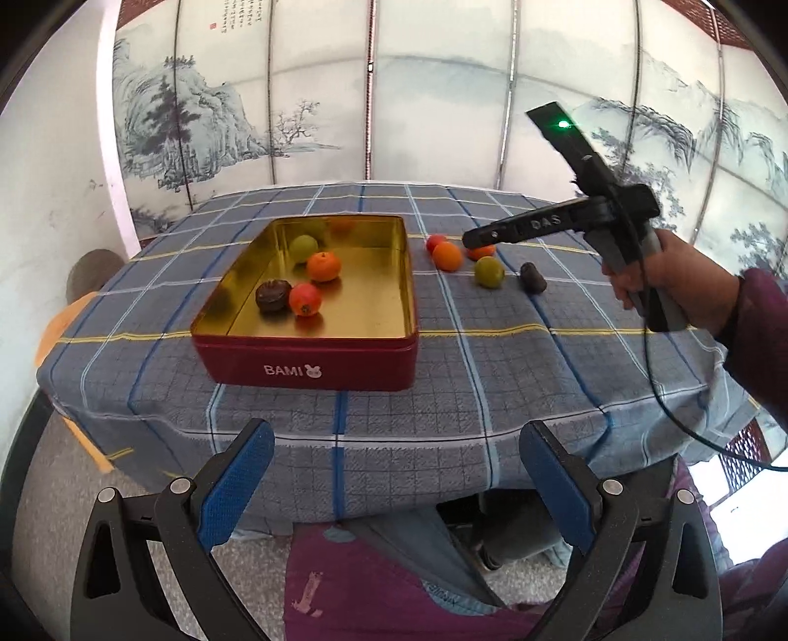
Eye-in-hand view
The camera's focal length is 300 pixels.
Tell me the distance from the camera to the orange fruit near (447,257). Spell it out. fourteen inches
Which is closer to the camera if you compare the green fruit near (488,270) and the dark fruit near (272,295)? the dark fruit
